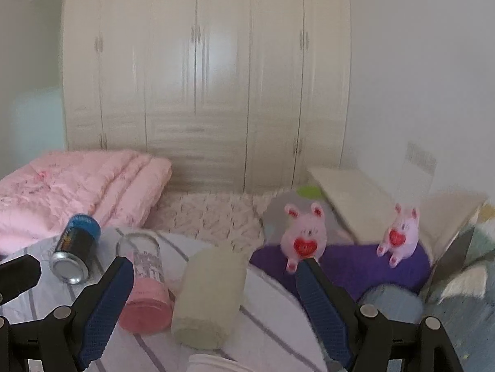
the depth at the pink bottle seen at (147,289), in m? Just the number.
0.257
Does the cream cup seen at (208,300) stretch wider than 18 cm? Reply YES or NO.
NO
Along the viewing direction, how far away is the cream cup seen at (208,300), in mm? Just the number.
249
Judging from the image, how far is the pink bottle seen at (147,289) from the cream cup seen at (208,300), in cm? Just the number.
6.8
